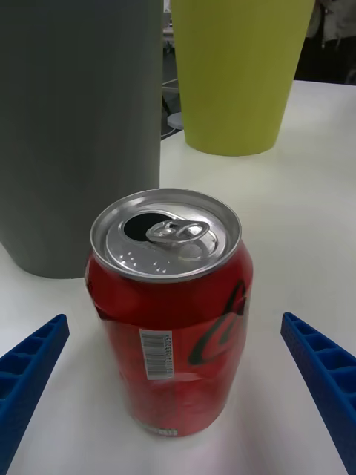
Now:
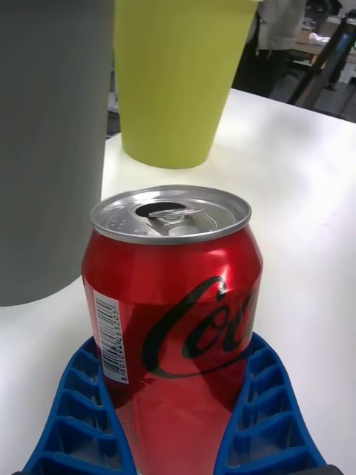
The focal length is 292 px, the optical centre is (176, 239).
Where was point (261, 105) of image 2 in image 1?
[334, 91]
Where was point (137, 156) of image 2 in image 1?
[200, 148]
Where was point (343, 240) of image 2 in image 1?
out of view
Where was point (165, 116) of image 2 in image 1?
[226, 100]
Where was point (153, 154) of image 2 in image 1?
[215, 143]
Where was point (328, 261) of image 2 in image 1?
out of view
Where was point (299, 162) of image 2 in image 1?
out of view
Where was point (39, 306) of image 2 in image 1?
hidden
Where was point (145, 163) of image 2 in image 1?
[208, 154]
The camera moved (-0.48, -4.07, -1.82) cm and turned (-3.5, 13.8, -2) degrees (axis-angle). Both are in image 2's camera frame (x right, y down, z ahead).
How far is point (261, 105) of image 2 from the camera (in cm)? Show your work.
In image 1: (334, 91)
Lens distortion: small
Corrected for the turn = (334, 91) rotated by (3.5, -13.8, 2) degrees = (260, 87)
Parallax in y = 87 − 105 = -18 px
Pixels from centre = 87 − 239 = -152 px
Depth = (focal length × move down − pixels from centre × move ahead) ÷ parallax = (292 × (-4.07) − (-152) × (-1.82)) ÷ (-18) = (-1188.44 − 276.64) ÷ (-18) = -1465.08 ÷ (-18) = 81.4 cm
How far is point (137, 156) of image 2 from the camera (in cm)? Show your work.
In image 1: (200, 148)
Lens distortion: small
Corrected for the turn = (200, 148) rotated by (3.5, -13.8, 2) degrees = (133, 127)
Parallax in y = 127 − 156 = -29 px
Pixels from centre = 127 − 239 = -112 px
Depth = (focal length × move down − pixels from centre × move ahead) ÷ parallax = (292 × (-4.07) − (-112) × (-1.82)) ÷ (-29) = (-1188.44 − 203.84) ÷ (-29) = -1392.28 ÷ (-29) = 48.0 cm
